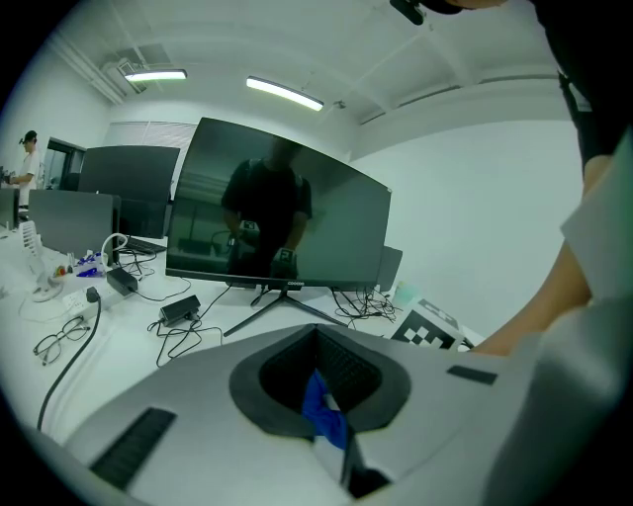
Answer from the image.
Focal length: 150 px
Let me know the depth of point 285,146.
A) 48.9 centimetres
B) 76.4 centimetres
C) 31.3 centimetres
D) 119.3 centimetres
C) 31.3 centimetres
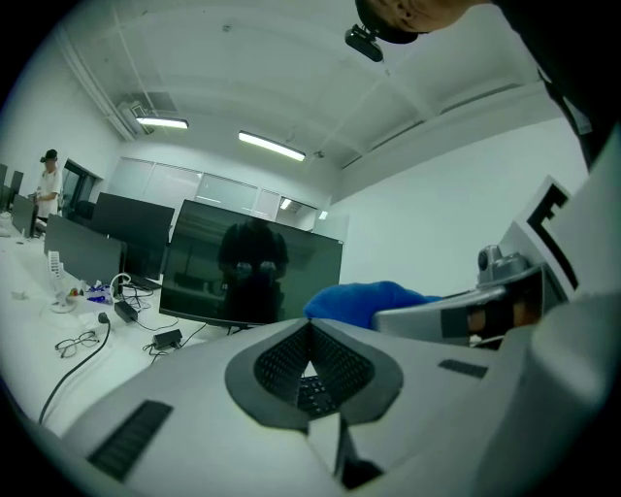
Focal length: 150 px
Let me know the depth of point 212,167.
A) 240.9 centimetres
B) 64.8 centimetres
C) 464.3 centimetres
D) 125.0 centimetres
A) 240.9 centimetres
